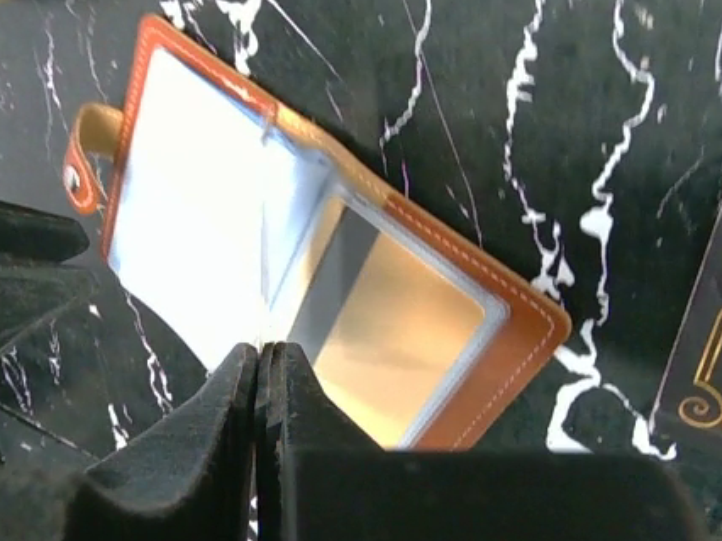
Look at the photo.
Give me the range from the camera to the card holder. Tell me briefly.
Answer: 21.0 centimeters.
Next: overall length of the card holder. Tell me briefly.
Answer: I'd say 17.4 centimeters.
